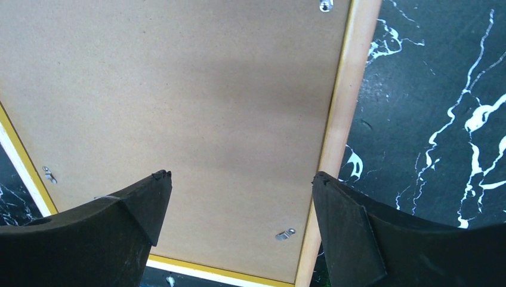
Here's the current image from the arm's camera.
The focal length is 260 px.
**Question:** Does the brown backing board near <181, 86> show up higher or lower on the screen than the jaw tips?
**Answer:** In the camera image, the brown backing board near <181, 86> appears higher than the jaw tips.

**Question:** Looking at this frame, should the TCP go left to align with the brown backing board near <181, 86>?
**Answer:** yes

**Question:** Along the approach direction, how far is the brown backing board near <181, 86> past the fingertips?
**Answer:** Along where the gripper points, the separation between its tips and the brown backing board near <181, 86> is 3.6 in.

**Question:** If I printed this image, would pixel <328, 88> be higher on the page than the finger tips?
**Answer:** Yes.

